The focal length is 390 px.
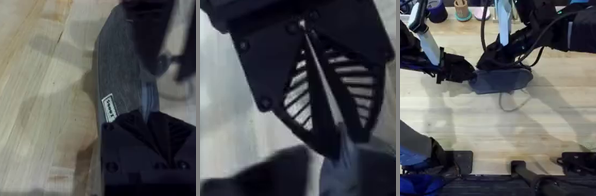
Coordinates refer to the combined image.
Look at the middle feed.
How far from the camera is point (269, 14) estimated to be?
0.750ft

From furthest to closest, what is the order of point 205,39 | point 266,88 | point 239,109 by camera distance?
point 205,39 → point 239,109 → point 266,88

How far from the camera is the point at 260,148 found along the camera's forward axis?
0.37 meters

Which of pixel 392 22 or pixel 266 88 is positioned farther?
pixel 392 22

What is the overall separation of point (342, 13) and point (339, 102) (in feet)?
0.17

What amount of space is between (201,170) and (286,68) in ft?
0.65

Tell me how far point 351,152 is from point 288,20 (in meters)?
0.09

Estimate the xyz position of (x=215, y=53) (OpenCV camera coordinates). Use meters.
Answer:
(-0.088, -0.047, 0.434)

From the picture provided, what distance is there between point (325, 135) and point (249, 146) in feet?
0.49

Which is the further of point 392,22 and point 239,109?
point 239,109

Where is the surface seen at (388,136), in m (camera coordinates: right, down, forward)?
(0.077, 0.033, 0.325)

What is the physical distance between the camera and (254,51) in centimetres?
23.0

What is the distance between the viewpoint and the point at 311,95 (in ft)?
0.78

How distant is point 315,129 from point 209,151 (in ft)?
0.60

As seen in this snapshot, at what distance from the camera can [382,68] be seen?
22.6 cm

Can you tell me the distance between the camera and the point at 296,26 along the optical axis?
0.750ft

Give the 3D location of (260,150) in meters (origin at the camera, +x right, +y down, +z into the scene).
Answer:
(-0.035, 0.050, 0.368)

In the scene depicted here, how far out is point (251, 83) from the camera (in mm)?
230

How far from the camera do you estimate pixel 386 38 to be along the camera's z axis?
0.23 metres

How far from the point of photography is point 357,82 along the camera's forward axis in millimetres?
240

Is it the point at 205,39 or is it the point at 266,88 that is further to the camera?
the point at 205,39

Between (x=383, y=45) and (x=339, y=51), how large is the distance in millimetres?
26

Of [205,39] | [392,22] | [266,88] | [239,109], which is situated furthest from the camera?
[205,39]
